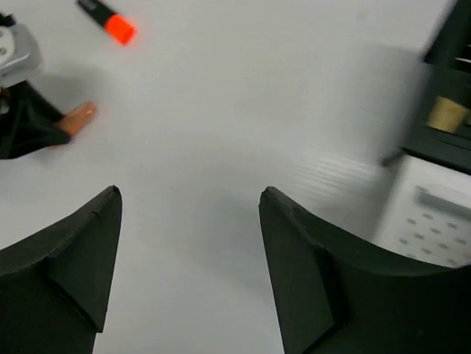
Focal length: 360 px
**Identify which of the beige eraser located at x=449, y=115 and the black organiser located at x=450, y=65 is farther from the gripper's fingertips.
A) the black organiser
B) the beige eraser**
B

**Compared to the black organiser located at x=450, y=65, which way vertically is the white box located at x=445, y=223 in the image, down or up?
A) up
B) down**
B

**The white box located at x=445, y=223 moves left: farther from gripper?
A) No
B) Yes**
A

